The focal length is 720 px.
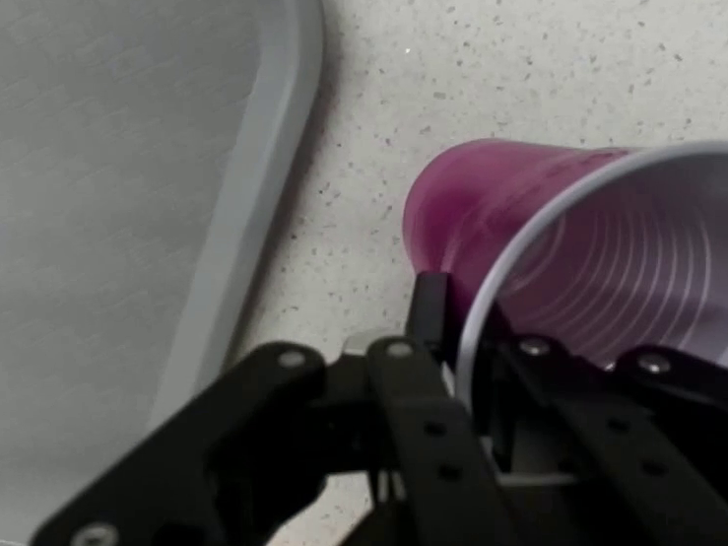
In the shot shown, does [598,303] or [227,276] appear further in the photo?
[227,276]

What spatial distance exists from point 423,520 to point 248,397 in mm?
40

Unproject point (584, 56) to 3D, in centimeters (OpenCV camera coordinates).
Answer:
(8.3, -8.2, 27.5)

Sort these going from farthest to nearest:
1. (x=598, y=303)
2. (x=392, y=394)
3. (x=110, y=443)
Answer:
1. (x=110, y=443)
2. (x=598, y=303)
3. (x=392, y=394)

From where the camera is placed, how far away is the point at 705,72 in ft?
0.937

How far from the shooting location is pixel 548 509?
9.4 cm

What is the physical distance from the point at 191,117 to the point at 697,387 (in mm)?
194

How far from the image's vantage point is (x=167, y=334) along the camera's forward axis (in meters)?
0.288

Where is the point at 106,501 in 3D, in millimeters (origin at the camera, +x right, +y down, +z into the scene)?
(-32, 28, 88)

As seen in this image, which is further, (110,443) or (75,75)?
(110,443)

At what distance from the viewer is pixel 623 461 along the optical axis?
93mm

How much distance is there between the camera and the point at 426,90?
27.0cm

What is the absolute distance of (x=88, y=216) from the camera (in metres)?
0.264

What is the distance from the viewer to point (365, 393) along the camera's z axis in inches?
4.85

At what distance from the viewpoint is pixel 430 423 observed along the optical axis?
0.100m

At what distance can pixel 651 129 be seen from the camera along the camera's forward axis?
291mm

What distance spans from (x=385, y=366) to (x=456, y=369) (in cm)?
2.5

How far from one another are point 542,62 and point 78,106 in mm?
172

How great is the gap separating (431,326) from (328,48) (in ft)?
0.489

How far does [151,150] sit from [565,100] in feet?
0.521

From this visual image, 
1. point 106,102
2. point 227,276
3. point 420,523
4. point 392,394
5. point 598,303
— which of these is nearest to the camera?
point 420,523

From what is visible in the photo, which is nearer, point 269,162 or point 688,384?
point 688,384

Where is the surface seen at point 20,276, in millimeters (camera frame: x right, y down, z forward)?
(-133, 1, 269)
